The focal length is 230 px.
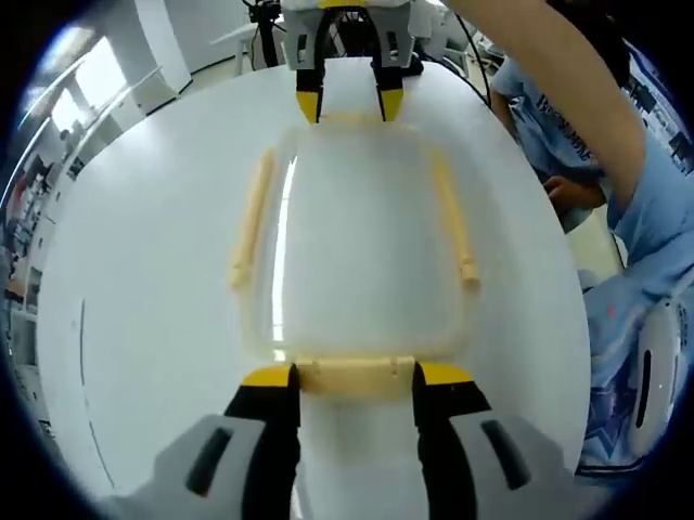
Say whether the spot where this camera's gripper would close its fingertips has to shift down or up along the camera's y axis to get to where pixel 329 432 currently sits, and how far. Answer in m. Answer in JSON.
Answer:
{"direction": "down", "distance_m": 0.050}

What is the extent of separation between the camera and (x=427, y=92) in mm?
235

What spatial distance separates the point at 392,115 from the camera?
18.4 centimetres

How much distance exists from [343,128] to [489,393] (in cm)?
25.1

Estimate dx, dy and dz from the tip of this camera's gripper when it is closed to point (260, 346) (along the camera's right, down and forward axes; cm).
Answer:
(-5.3, 0.3, 0.0)

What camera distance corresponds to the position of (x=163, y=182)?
7.34 inches

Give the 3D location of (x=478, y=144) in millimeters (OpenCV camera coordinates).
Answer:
(131, -119, 191)

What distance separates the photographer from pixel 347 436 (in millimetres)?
103

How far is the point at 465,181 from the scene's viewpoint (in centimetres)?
17.0

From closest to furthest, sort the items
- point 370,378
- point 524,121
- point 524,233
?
1. point 370,378
2. point 524,233
3. point 524,121

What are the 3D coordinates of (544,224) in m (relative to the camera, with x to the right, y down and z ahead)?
(0.177, -0.031, 0.154)

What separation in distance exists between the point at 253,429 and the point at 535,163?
30.00 inches

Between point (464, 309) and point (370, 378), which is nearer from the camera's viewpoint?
point (370, 378)

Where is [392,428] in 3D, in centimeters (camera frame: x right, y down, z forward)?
(2.3, 9.8, 10.4)

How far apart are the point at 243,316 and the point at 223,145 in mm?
188

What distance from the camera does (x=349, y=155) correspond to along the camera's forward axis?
0.181 meters

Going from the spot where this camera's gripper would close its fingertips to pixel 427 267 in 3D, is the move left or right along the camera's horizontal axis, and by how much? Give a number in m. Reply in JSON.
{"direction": "right", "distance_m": 0.051}

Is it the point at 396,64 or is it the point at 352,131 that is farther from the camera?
the point at 352,131

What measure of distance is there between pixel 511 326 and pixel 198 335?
0.702ft

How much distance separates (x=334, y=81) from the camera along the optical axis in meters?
0.247

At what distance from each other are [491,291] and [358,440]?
0.127m

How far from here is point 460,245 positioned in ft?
0.480

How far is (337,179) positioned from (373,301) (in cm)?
9.8

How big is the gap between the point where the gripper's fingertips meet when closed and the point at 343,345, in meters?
0.003

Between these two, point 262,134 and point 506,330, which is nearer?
point 506,330

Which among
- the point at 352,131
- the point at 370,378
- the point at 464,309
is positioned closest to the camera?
the point at 370,378

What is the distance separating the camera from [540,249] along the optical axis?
145 millimetres
